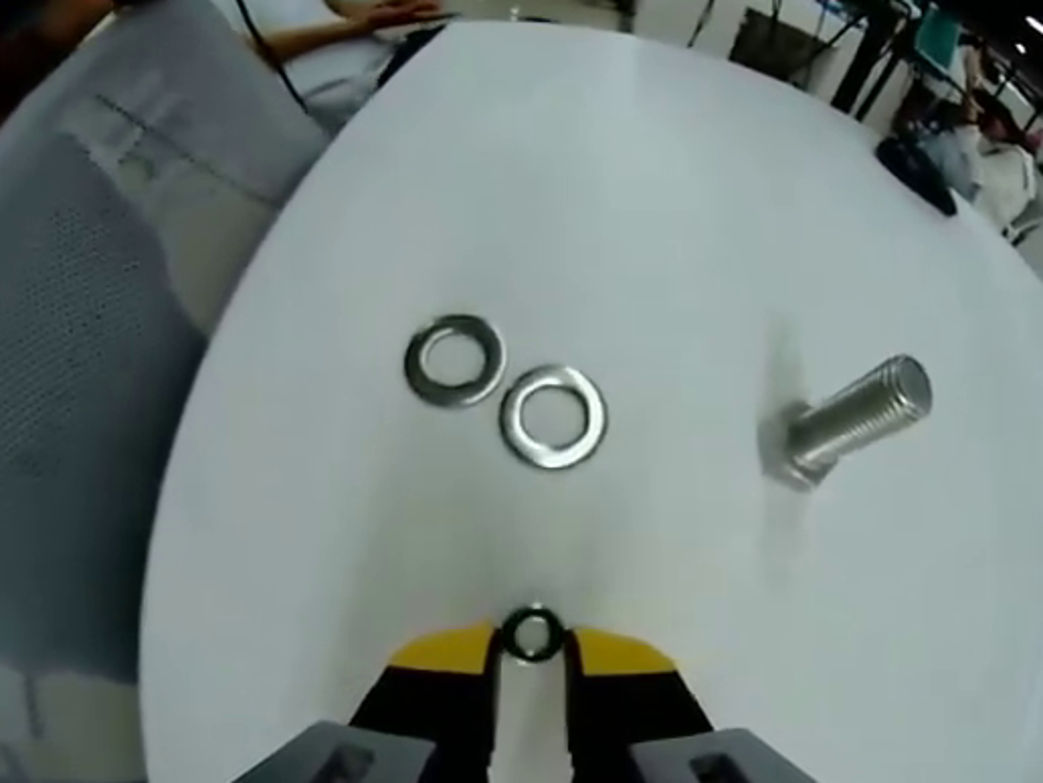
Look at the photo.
Set the gripper width for the small washer seen at (566,379): how wide is it?
Roughly 35 mm
